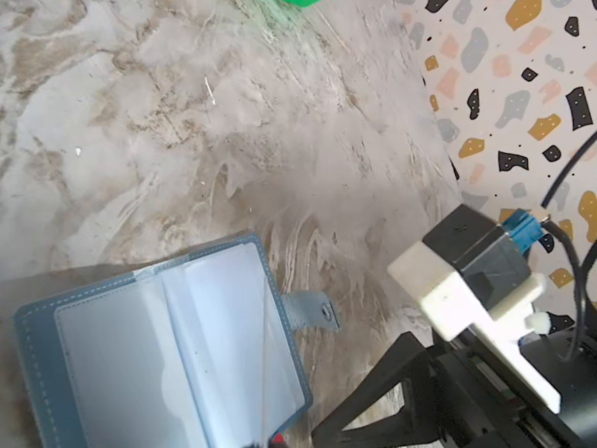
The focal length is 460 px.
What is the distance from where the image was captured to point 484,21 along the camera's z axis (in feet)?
2.369

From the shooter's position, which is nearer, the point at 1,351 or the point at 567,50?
the point at 1,351

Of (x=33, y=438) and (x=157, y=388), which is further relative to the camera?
(x=157, y=388)

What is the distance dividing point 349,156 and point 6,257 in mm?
313

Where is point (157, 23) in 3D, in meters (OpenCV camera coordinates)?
(-0.087, -0.114, 0.268)

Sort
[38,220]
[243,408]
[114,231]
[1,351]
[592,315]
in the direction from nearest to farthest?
[1,351] < [38,220] < [114,231] < [243,408] < [592,315]

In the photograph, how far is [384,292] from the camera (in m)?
0.408

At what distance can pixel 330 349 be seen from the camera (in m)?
0.320

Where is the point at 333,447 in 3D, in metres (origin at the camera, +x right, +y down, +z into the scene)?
(0.018, 0.118, 0.265)

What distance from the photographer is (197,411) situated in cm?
20.7

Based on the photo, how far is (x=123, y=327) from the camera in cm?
18.2

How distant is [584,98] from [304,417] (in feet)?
2.023

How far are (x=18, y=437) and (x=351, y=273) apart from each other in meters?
0.260

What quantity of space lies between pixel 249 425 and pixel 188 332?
0.188ft

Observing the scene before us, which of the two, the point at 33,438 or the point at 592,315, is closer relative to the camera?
the point at 33,438

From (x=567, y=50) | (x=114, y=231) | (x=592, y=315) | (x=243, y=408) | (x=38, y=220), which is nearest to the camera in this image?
(x=38, y=220)

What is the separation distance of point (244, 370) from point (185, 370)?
0.040m

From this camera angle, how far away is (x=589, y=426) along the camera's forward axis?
0.230 metres

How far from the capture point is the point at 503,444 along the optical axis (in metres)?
0.206

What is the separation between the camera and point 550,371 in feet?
0.786

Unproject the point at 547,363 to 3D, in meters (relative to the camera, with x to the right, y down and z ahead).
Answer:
(0.124, 0.066, 0.244)

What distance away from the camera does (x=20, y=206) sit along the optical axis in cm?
17.6

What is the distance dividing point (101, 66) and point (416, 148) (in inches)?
17.17
